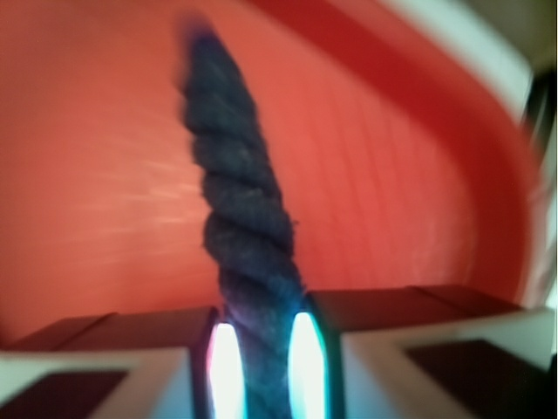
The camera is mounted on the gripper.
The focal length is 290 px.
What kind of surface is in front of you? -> It is a smooth, shiny red-orange surface with a raised, curved edge, like a tray or bin.
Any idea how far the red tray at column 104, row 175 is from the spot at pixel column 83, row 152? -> In the real scene, the red tray at column 104, row 175 and the spot at pixel column 83, row 152 are separated by 0.010 m, point to point.
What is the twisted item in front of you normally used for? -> Tying or pulling things
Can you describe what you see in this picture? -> A dark, twisted piece of rope extends from between your gripper's jaws over a shiny red-orange surface with a curved edge.
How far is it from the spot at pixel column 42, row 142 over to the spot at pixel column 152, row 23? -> In the real scene, the spot at pixel column 42, row 142 and the spot at pixel column 152, row 23 are separated by 0.054 m, point to point.
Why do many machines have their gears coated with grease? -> Grease reduces friction and wear between the moving parts.
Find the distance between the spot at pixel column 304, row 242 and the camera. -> Measured from the camera, the spot at pixel column 304, row 242 is 0.095 m away.
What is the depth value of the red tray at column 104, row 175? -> In camera coordinates, the red tray at column 104, row 175 has a depth of 0.090 m.
